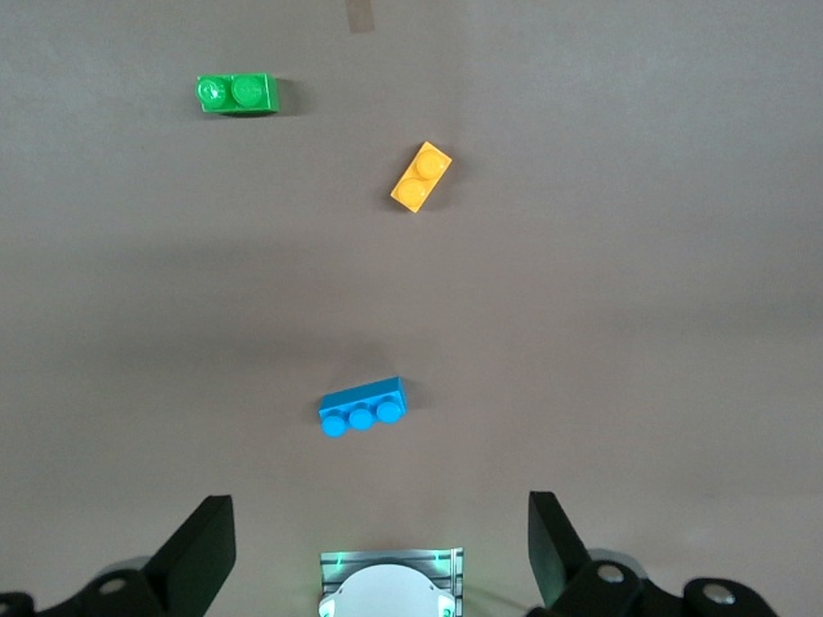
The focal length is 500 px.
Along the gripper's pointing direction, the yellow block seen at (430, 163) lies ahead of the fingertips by 31.9 centimeters.
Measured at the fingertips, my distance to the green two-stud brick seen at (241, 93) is 40.7 centimeters.
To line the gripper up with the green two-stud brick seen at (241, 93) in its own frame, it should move 14.6 centimeters to the left and 23.4 centimeters up.
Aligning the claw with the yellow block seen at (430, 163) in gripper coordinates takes 2.3 centimeters to the right and 17.6 centimeters up.
